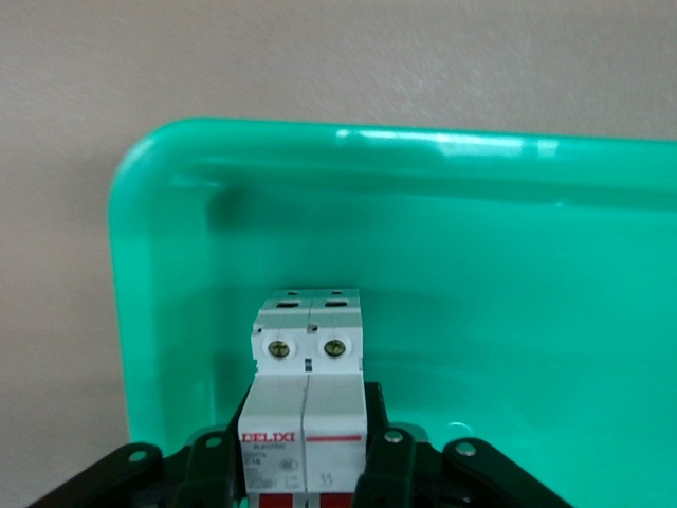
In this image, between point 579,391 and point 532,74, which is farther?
point 579,391

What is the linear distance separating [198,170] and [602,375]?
18.2cm

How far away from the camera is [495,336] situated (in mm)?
169

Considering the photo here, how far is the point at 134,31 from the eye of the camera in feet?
0.492

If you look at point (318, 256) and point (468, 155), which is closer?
point (468, 155)

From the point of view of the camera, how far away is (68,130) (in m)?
0.162

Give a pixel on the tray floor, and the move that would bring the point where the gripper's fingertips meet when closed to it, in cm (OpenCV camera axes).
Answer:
(477,266), offset (6.5, -5.6, -0.2)

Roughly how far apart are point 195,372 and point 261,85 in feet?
0.399

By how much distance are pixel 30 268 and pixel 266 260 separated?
0.109 metres

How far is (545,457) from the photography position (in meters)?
0.183

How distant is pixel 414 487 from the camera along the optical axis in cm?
9.6

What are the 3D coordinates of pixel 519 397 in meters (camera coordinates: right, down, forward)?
(0.077, 0.061, 0.176)

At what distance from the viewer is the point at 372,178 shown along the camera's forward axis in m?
0.146

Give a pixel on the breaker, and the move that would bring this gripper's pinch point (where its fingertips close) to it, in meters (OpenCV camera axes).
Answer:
(306, 392), offset (0.000, -0.018, -0.040)

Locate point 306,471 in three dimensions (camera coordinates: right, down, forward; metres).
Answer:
(-0.010, 0.060, 0.114)

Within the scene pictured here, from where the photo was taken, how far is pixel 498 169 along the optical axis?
136 millimetres

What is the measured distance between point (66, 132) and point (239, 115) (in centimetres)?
7.2

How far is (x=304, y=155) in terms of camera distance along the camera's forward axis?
13.8cm

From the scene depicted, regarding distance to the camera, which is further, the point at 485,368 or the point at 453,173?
the point at 485,368
